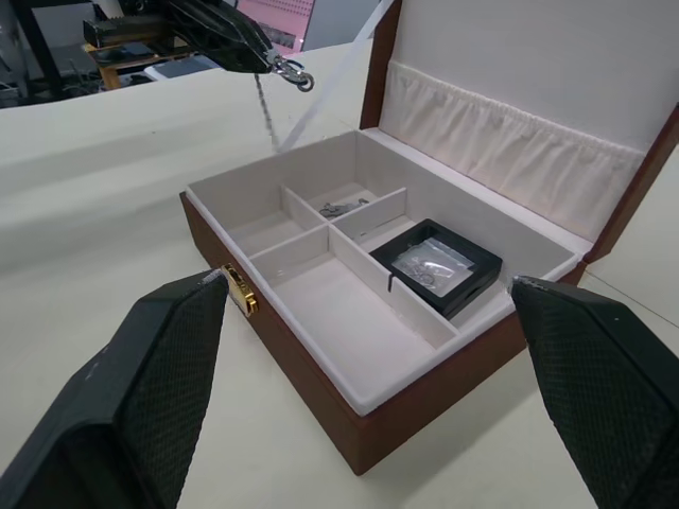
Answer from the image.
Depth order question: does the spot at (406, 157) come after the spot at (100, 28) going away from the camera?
yes
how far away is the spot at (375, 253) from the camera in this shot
297 mm or so.
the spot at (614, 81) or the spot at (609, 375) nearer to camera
That would be the spot at (609, 375).
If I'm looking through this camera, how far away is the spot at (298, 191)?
About 362 mm.
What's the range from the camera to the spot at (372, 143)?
I'd say 359 mm.
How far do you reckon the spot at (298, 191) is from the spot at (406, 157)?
97 mm
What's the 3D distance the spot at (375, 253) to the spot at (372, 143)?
Best guess: 114 mm.
